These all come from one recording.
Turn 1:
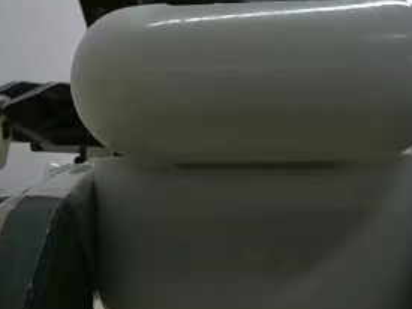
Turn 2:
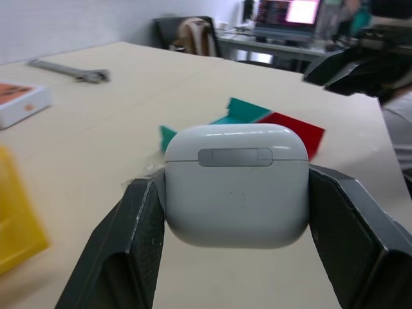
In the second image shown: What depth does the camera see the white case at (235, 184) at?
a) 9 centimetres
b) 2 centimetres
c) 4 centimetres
a)
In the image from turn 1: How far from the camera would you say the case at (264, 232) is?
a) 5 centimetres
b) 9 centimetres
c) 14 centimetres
b)
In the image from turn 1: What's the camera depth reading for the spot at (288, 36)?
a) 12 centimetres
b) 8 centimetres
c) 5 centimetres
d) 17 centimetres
b)
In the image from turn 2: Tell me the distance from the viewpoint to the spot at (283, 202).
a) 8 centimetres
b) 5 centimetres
a)
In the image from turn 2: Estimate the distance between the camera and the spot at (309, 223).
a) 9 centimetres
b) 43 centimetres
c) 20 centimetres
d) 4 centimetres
a)
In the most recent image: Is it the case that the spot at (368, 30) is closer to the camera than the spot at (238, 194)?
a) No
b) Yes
a)
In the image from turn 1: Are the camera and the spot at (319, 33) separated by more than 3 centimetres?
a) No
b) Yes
b)
